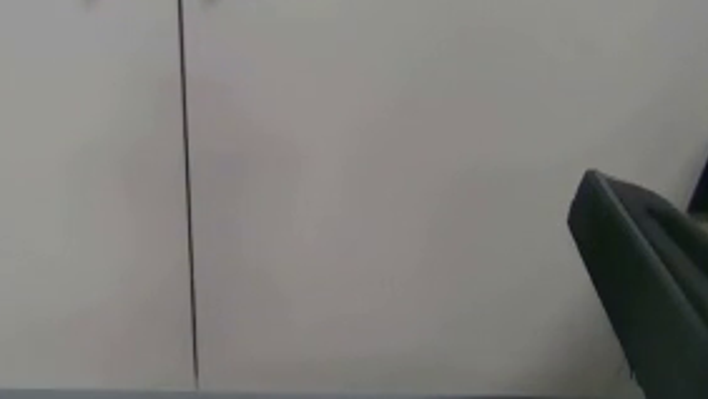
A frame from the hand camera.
Determine the distance from point (357, 294) to the closed cabinet doors at (164, 76). Use centimetres.
About 28.0 centimetres.
what is distance of the closed cabinet doors at (164, 76) to the camera
Use centimetres.
Approximately 60.5 centimetres.
Taking depth into account, what's the distance between point (355, 314) and point (302, 352) in centimetres?
It comes to 7.1 centimetres.
Camera-to-point (400, 377) range in centimetres?
Around 83.5 centimetres.
